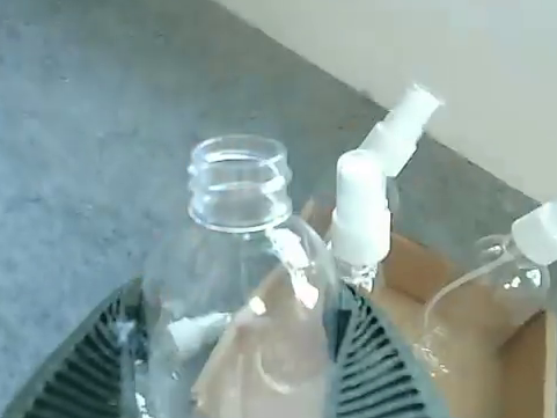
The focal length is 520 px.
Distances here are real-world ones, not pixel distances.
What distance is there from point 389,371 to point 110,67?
41.1 centimetres

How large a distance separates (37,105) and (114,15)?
15.9cm

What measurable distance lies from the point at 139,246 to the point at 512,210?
0.978 feet

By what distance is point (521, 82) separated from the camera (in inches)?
16.31

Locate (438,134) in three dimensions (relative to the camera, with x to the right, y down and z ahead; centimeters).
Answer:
(14.4, -6.7, 47.7)

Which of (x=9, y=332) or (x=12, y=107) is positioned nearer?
(x=9, y=332)

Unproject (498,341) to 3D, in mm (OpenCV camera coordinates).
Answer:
(133, 80, 324)

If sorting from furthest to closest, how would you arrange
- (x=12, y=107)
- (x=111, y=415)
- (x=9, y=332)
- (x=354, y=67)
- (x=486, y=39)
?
(x=354, y=67) > (x=486, y=39) > (x=12, y=107) > (x=9, y=332) > (x=111, y=415)

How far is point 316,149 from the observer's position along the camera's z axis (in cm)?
42.7

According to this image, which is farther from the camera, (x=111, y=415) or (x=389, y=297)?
(x=389, y=297)

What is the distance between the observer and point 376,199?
193 millimetres

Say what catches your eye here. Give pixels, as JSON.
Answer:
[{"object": "clear bottle", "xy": [236, 298]}]

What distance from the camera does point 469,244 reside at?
39.1 centimetres

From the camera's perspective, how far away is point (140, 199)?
34.6 cm

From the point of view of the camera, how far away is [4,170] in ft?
1.102

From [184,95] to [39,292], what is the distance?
0.216m

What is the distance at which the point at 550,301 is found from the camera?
370 millimetres

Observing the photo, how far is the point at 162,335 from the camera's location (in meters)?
0.110
